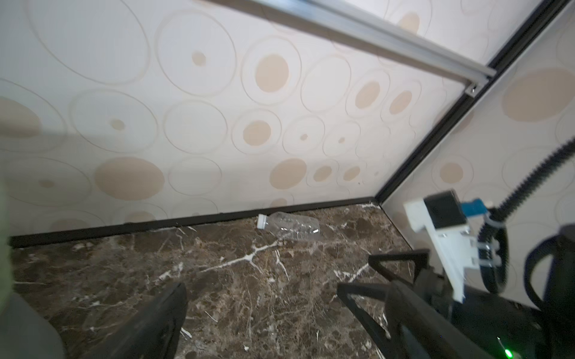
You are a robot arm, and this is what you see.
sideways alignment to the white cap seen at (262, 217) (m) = left: 0.051
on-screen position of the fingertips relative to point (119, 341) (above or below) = above
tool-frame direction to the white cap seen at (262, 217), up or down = down
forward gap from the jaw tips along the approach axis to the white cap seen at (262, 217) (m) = 0.338
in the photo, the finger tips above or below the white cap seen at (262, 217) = below
